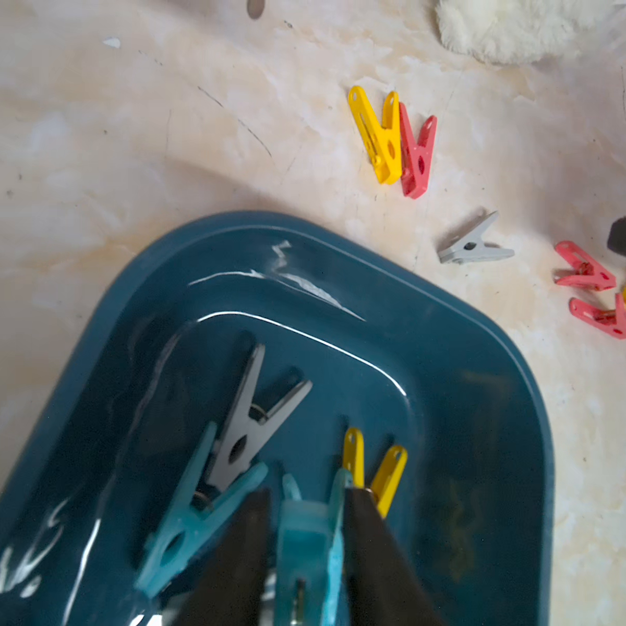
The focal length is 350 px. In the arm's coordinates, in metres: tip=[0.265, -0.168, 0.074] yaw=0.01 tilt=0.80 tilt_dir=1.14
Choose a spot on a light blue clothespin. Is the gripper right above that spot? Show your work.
Light blue clothespin: at (307, 541)
Going straight down, the gripper lands at: (304, 508)
Error right in the picture ~ -0.005 m
Error up in the picture ~ -0.003 m
Picture right, in the arm's axes = (cos(yaw), sin(yaw)) = (cos(0.01), sin(0.01)) = (1.000, 0.010)
Picture up, in the arm's axes = (-sin(yaw), cos(yaw)) = (-0.010, 1.000)
Move = error right * picture right + error up * picture up = -0.005 * (1.000, 0.010) + (-0.003) * (-0.010, 1.000) = (-0.005, -0.003) m
New position = tip + move = (0.265, -0.168) + (-0.005, -0.003) = (0.260, -0.171) m
Length of the move = sqrt((-0.005)**2 + (-0.003)**2) = 0.006 m
Lined up (within 0.02 m)? 0.006 < 0.02, so yes
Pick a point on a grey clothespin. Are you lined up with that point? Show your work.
Grey clothespin: at (253, 423)
Going straight down, the gripper lands at: (304, 508)
Error right in the picture ~ -0.001 m
Error up in the picture ~ 0.018 m
Picture right, in the arm's axes = (cos(yaw), sin(yaw)) = (cos(0.01), sin(0.01)) = (1.000, 0.010)
Picture up, in the arm's axes = (-sin(yaw), cos(yaw)) = (-0.010, 1.000)
Move = error right * picture right + error up * picture up = -0.001 * (1.000, 0.010) + 0.018 * (-0.010, 1.000) = (-0.001, 0.018) m
New position = tip + move = (0.265, -0.168) + (-0.001, 0.018) = (0.264, -0.150) m
Length of the move = sqrt((-0.001)**2 + 0.018**2) = 0.018 m
Lined up (within 0.02 m)? 0.018 < 0.02, so yes
